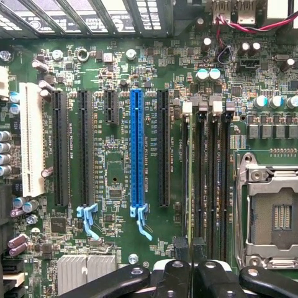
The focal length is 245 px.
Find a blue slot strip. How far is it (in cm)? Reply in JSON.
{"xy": [137, 149], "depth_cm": 19.3}
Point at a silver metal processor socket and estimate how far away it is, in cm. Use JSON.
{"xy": [282, 215], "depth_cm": 19.9}
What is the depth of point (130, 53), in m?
0.194
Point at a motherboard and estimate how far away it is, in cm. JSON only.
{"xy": [115, 154], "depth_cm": 20.0}
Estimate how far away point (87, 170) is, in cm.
19.4
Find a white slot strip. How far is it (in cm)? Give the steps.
Pixel: (31, 140)
Edges: (30, 82), (33, 196)
Apparent size = √((33 - 30)² + (196 - 82)²) = 114 px
Actual size ≈ 8.7 cm
Distance from the camera = focal length · actual size / apparent size = 245 · 8.7 / 114 = 18.7 cm
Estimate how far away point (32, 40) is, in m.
0.195
